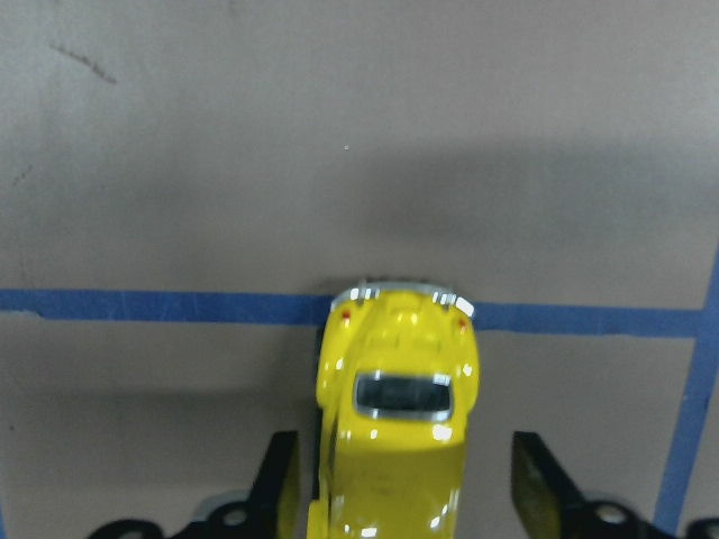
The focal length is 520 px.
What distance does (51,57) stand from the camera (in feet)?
0.46

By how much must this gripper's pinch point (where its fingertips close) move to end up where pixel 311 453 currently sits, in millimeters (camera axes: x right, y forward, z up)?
(-30, 16, -4)

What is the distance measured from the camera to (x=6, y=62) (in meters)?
0.14

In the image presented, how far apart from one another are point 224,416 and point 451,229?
9.6 cm

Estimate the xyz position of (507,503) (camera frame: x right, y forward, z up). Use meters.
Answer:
(0.051, 0.185, -0.084)

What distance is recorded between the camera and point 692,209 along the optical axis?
0.16m

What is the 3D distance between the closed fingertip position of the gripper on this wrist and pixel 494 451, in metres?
0.04

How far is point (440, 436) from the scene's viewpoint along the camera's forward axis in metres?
0.14

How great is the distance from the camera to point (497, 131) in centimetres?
14.9

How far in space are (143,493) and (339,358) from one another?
94 millimetres

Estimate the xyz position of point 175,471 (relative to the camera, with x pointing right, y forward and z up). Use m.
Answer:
(-0.065, 0.178, -0.069)

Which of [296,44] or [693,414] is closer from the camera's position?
[296,44]

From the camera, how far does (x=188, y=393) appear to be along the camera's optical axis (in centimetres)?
17.0

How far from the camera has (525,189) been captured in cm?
15.4

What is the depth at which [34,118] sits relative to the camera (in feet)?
0.48

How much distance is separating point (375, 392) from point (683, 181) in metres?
0.11

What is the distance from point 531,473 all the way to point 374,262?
73 millimetres

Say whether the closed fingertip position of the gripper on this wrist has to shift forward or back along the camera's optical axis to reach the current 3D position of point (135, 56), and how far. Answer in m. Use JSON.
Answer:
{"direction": "back", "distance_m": 0.019}

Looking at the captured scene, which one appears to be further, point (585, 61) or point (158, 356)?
point (158, 356)

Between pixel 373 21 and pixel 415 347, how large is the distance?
0.293ft

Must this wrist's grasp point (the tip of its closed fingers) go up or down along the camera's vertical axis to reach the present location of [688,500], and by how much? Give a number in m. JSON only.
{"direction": "down", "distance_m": 0.025}

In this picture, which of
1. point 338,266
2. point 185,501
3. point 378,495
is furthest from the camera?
point 185,501

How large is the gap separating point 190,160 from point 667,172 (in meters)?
0.14

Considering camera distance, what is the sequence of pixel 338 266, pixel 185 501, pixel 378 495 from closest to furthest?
pixel 378 495, pixel 338 266, pixel 185 501

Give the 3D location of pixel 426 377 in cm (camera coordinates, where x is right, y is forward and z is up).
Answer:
(1.7, 13.9, -2.9)

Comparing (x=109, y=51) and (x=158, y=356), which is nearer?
(x=109, y=51)

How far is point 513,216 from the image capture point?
15.6 centimetres
